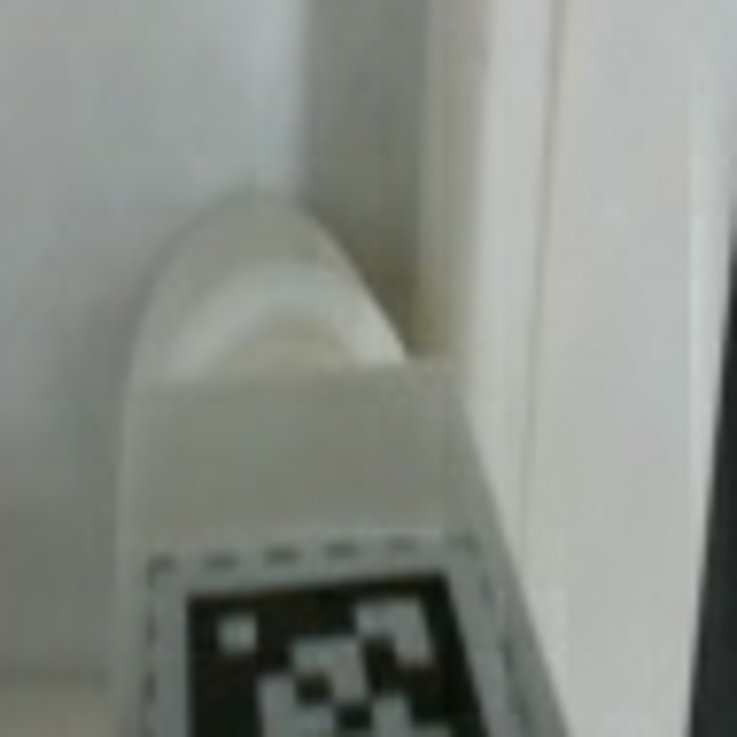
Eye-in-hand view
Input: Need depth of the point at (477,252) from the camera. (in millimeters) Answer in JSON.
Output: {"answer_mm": 128}
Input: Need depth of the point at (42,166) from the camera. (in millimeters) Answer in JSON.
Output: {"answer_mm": 142}
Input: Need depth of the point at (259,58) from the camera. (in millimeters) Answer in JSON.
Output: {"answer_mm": 146}
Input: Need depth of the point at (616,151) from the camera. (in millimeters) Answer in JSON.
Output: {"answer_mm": 128}
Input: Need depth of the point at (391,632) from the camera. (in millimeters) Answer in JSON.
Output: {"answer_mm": 81}
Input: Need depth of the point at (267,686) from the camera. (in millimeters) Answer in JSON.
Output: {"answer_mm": 77}
